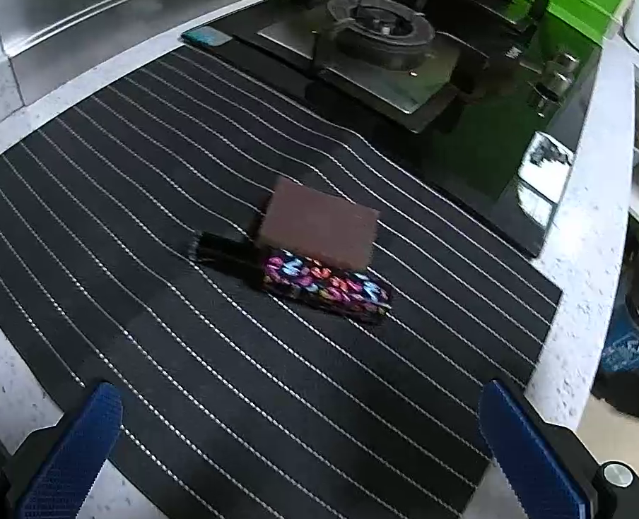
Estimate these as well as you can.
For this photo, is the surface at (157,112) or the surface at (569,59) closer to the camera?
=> surface at (157,112)
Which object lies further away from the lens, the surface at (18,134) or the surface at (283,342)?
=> surface at (18,134)
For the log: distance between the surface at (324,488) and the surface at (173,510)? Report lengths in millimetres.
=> 83
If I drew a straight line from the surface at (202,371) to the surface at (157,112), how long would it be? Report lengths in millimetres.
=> 231
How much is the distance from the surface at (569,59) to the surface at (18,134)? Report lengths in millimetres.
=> 688
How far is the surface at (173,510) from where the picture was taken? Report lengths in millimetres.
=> 193
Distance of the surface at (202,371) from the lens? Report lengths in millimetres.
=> 238
